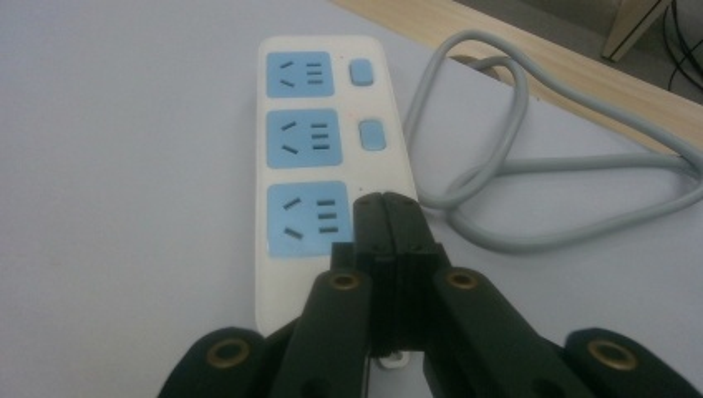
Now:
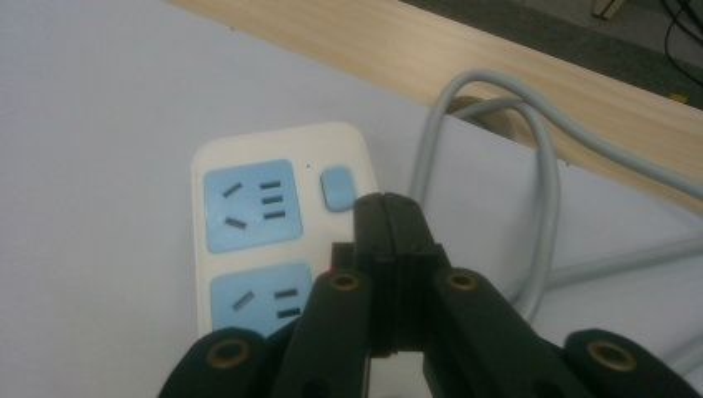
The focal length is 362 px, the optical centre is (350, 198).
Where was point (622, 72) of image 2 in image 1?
hidden
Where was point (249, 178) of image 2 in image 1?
[299, 59]
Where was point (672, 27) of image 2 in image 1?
[675, 73]
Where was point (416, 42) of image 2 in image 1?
[430, 15]
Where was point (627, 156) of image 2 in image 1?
[584, 97]
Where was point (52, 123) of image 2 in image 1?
[149, 29]
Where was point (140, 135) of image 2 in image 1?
[213, 43]
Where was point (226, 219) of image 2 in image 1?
[281, 81]
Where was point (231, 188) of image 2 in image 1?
[285, 63]
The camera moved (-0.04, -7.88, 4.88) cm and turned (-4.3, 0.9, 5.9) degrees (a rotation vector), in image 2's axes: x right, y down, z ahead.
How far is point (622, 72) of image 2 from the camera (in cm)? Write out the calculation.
In image 1: hidden, so can't triangulate
Depth by eye ≈ 116.5 cm
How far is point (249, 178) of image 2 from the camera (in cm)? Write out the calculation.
In image 1: (299, 59)
Lens distortion: small
Corrected for the turn = (299, 59) rotated by (4.3, -0.9, -5.9) degrees = (276, 33)
Parallax in y = 33 - 178 = -145 px
Pixels from centre = 33 - 198 = -165 px
Depth = (focal length × move down - pixels from centre × move ahead) / parallax = (362 × (-7.88) - (-165) × 4.88) / (-145) = (-2852.56 - (-805.2)) / (-145) = -2047.36 / (-145) = 14.1 cm
